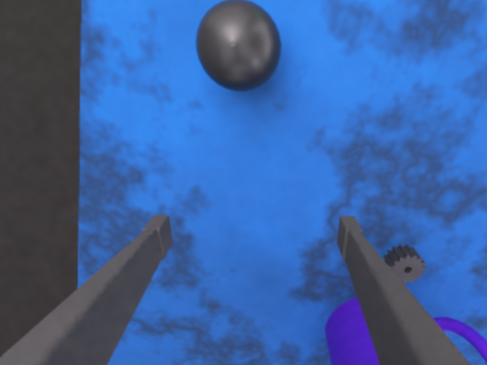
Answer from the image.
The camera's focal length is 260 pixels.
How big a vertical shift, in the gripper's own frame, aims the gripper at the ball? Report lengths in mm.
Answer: 99 millimetres up
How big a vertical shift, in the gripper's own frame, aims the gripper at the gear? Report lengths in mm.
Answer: 58 millimetres down
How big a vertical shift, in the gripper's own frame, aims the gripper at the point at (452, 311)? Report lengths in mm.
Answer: 125 millimetres down
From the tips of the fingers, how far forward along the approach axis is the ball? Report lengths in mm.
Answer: 8 millimetres
